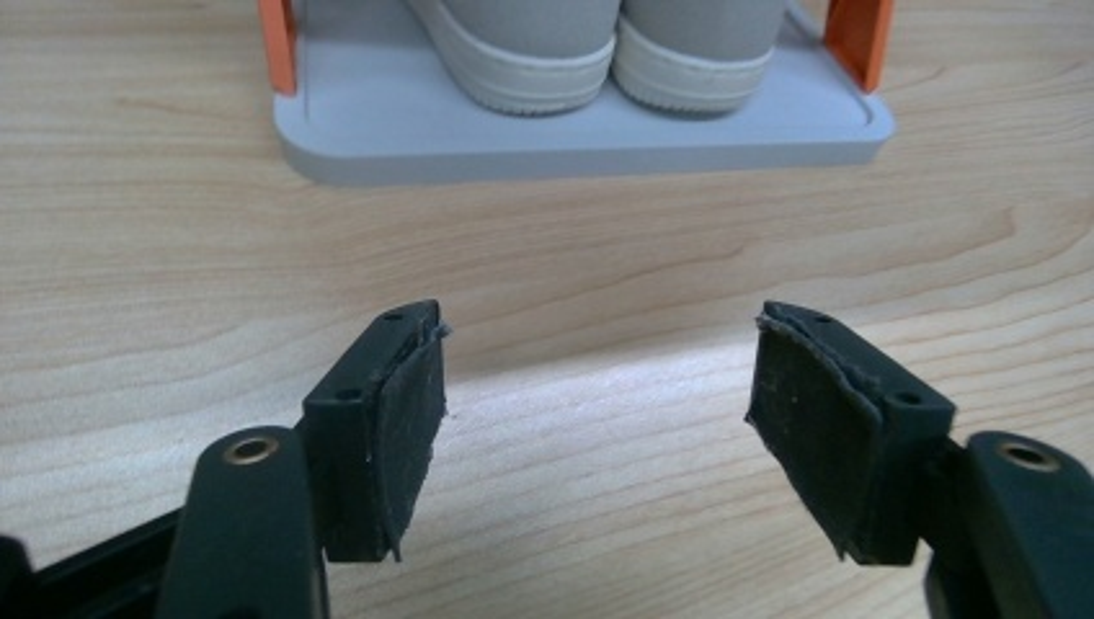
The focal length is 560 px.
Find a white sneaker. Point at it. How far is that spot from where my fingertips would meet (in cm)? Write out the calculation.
Where the fingertips would meet: pixel (594, 347), depth ≈ 11.4 cm
White sneaker: pixel (525, 50), depth ≈ 17.8 cm
Ahead = object depth − fingertip depth = 17.8 − 11.4 = 6.4 cm
Right of the fingertips ≈ -1.7 cm
Down from the fingertips ≈ -9.1 cm
Distance = √(ahead² + right² + down²) = √(6.4² + (-1.7)² + (-9.1)²) = 11.3 cm
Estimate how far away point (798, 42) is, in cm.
26.1
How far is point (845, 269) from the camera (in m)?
0.196
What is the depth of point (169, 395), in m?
0.133
